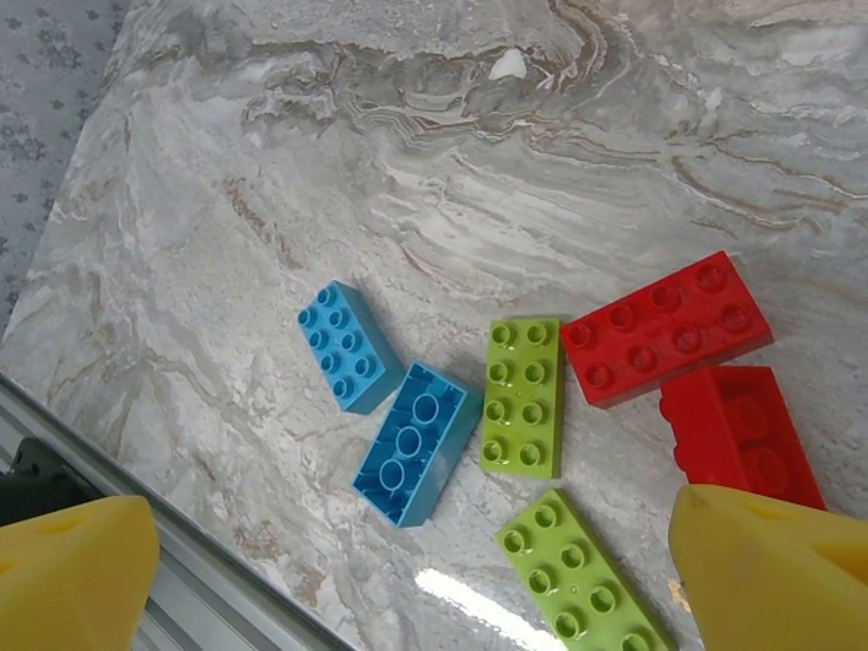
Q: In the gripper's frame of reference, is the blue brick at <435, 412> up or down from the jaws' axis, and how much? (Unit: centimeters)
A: Shift 7.8 cm down.
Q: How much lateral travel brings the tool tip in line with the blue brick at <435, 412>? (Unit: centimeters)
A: It comes to 1.2 cm right.
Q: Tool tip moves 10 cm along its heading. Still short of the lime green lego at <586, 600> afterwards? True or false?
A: false
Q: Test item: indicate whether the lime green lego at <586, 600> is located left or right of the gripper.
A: The lime green lego at <586, 600>? right.
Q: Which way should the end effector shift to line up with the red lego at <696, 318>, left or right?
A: Right, as far as I can tell.
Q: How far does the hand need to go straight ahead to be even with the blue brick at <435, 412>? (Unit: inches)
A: Close to 5.4 in.
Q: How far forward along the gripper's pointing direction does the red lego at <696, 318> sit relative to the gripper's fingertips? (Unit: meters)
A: About 0.101 m.
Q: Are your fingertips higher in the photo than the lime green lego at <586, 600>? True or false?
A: True.
